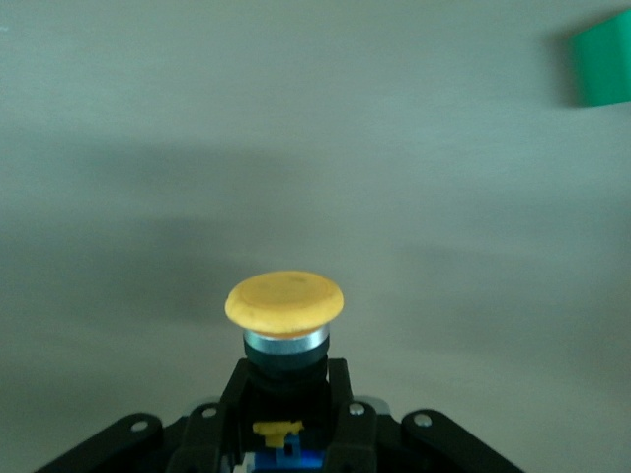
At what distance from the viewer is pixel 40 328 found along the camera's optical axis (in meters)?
0.30

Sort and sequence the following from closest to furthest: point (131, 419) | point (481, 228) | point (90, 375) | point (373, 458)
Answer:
point (373, 458)
point (131, 419)
point (481, 228)
point (90, 375)

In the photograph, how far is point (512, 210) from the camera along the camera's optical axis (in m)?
0.27

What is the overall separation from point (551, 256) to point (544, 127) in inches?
3.69

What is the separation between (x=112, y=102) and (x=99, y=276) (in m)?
0.13

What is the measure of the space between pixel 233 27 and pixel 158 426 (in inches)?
9.29

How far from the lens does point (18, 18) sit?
0.812 ft

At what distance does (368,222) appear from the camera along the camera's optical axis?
0.912 ft

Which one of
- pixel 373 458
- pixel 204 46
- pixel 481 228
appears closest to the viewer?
pixel 373 458

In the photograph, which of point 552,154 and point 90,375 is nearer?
point 552,154

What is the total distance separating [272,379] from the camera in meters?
0.13

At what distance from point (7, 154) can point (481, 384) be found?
0.40 meters

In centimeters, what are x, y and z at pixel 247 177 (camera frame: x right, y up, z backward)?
(-4.8, 4.2, -27.1)

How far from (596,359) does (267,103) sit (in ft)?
1.06

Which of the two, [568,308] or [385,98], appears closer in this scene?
[385,98]

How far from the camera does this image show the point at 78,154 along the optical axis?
0.879 feet

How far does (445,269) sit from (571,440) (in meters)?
0.20

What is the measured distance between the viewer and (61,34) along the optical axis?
0.25 m

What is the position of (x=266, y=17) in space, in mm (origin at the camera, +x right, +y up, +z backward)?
(-32, 142, -246)

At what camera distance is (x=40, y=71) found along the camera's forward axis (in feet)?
0.84

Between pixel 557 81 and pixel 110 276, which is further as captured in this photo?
pixel 110 276

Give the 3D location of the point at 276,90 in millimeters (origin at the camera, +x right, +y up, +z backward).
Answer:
(-27, 98, -257)

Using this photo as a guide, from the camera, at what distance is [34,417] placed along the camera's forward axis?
0.32 m
